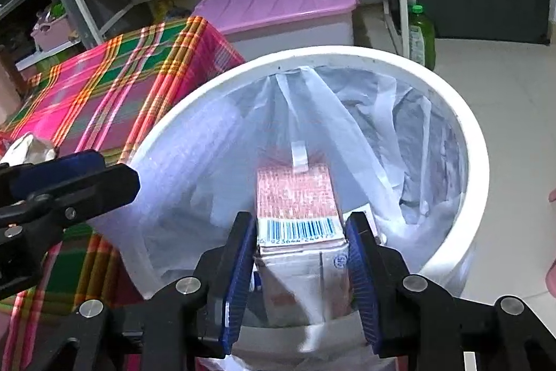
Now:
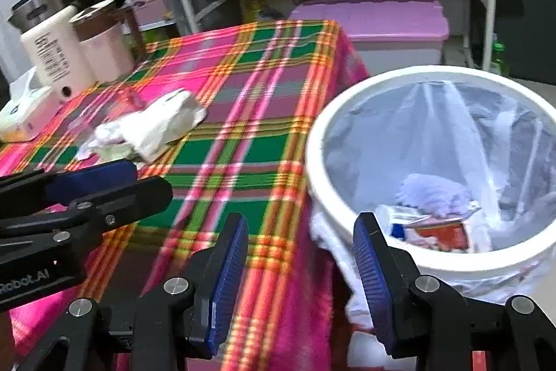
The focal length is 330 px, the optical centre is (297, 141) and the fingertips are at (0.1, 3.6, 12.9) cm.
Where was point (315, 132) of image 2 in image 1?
[135, 161]
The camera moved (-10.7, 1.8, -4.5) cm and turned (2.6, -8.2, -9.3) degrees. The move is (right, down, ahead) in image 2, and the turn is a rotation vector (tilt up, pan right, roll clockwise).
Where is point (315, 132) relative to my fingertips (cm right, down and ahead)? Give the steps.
In image 1: (135, 161)
Lens distortion: too large to triangulate
Depth ~ 28.7 cm
Right of the camera = (x - centre x) * depth / focal length = (315 - 297) * 28.7 / 330 = 1.6 cm
Down from the camera = (y - centre y) * depth / focal length = (132 - 141) * 28.7 / 330 = -0.8 cm
Offset = (right, down, depth) - fingertips = (1.6, -0.8, 28.7) - (0.1, 3.6, 12.9) = (1.5, -4.4, 15.8) cm
If I closed now, would that point be between the fingertips? no
